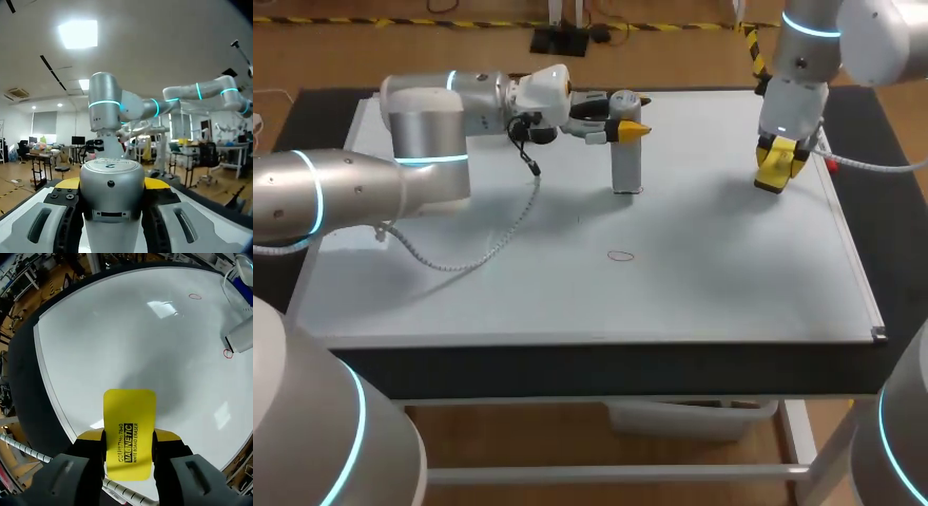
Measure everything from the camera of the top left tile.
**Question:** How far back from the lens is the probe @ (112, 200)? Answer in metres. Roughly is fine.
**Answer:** 0.06 metres

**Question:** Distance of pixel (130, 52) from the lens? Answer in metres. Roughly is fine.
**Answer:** 1.86 metres

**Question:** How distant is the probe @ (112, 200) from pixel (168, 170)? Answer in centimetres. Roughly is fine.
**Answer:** 259 centimetres

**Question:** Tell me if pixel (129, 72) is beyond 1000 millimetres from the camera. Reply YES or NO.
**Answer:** YES

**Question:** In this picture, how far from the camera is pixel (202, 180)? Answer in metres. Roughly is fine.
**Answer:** 1.98 metres

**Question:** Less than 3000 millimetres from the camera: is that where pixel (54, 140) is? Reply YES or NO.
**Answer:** NO

